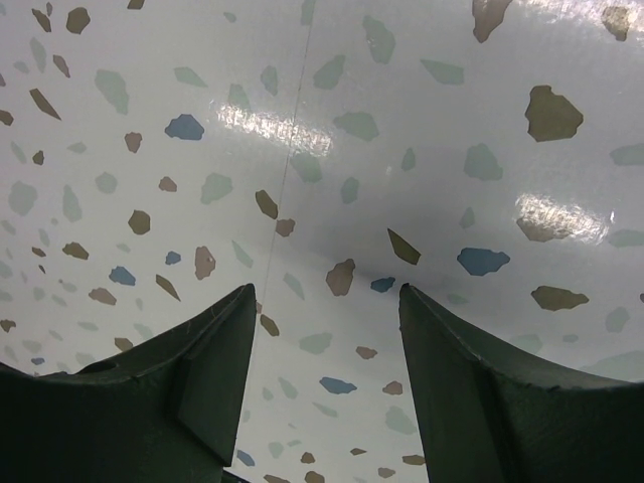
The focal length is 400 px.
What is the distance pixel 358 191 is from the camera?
0.516ft

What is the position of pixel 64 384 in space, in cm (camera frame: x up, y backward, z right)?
(-1.5, -4.3, -2.9)

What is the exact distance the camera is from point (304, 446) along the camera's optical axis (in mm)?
238

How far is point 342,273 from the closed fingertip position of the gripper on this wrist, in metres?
0.028

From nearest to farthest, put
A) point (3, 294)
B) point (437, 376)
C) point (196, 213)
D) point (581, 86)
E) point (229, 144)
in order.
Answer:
1. point (437, 376)
2. point (581, 86)
3. point (229, 144)
4. point (196, 213)
5. point (3, 294)

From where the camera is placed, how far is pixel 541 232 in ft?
0.467

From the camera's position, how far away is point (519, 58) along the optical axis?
12.2 cm

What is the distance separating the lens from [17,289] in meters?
0.260

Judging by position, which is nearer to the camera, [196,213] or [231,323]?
[231,323]

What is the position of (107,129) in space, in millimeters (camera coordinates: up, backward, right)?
(55, -181, -103)

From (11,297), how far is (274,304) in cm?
20.2

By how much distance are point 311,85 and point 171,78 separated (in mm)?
61

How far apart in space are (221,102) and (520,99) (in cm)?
11.0

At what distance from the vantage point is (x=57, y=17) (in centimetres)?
16.4

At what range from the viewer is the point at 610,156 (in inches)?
4.95

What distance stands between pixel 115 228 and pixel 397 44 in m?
0.166

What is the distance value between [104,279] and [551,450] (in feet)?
0.780

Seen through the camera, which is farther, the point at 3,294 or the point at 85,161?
the point at 3,294

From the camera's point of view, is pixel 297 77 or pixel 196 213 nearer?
pixel 297 77

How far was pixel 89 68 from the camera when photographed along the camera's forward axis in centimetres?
17.0

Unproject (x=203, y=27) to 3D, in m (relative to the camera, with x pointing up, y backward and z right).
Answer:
(0.083, -0.147, -0.047)

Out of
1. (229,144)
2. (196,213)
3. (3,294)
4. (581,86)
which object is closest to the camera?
(581,86)

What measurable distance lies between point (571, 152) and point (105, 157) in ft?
0.646

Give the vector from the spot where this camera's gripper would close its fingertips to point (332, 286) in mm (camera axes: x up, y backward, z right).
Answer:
(0, -31, 3)

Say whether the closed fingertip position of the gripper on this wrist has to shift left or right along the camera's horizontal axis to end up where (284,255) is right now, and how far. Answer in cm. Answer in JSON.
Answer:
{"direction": "left", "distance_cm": 2.0}

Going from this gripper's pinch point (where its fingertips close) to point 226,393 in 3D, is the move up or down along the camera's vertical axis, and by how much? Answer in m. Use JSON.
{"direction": "down", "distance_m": 0.022}

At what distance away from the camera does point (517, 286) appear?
154 mm
